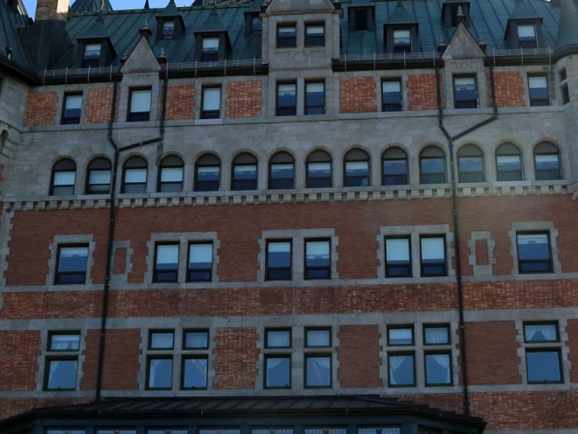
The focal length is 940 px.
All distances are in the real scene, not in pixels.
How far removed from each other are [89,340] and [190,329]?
12.6ft

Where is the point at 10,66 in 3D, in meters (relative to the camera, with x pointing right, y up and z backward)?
(-11.55, 6.26, -39.28)

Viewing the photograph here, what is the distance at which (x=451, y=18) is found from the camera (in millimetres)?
42991

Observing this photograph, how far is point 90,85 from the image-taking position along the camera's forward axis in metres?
40.3

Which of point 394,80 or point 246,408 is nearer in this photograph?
point 246,408

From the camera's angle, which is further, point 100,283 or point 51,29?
point 51,29

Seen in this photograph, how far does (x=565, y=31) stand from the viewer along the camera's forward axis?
126 ft

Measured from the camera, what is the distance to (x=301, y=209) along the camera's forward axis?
3707 cm

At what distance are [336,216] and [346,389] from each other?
6864 mm

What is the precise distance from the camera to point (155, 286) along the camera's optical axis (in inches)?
1431

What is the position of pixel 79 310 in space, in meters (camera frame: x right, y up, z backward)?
(-8.10, -3.60, -36.36)

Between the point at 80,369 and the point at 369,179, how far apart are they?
1331 centimetres

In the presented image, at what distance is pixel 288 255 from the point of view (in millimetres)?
36549

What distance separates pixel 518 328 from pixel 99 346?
15.6 metres

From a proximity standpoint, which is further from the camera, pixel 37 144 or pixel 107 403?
pixel 37 144

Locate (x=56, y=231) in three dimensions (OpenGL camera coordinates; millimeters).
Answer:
(-9312, -583, -37780)

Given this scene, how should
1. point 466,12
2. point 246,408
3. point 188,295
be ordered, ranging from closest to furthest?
1. point 246,408
2. point 188,295
3. point 466,12

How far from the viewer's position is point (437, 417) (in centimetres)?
3066

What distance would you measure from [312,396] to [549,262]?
1036cm

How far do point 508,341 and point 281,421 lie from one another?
30.7 feet

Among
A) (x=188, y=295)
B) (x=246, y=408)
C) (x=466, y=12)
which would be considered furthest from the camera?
(x=466, y=12)

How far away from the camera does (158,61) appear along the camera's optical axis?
4034 centimetres

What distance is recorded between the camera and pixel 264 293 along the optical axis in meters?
35.8
